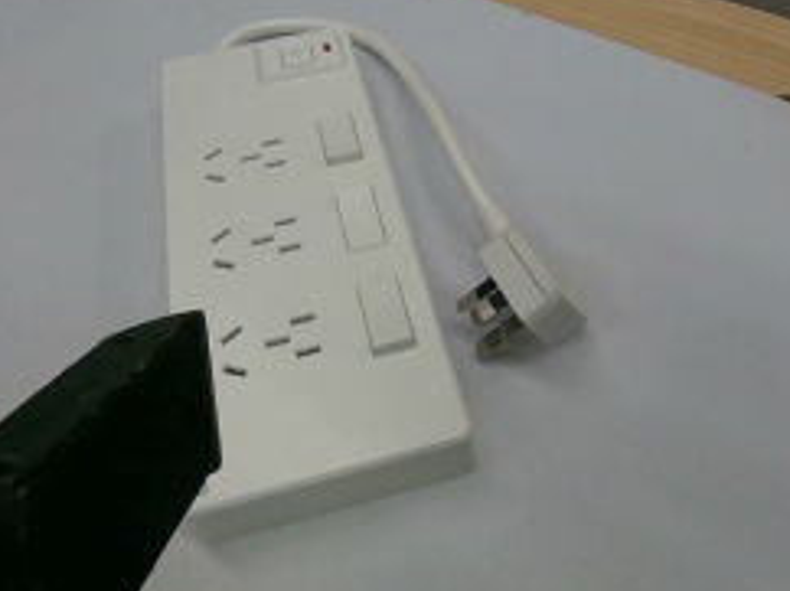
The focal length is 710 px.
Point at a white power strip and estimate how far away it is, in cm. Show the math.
Pixel: (295, 266)
Endpoints: (170, 305), (412, 252)
Size in pixels = sqrt((412 - 170)^2 + (305 - 252)^2) = 248 px
Physical size: about 8.3 cm
Depth = focal length * physical size / size in pixels = 710 * 8.3 / 248 = 23.8 cm
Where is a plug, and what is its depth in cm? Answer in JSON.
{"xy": [520, 305], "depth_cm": 22.5}
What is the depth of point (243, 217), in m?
0.26
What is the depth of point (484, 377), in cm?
24.4
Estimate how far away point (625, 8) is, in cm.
40.4
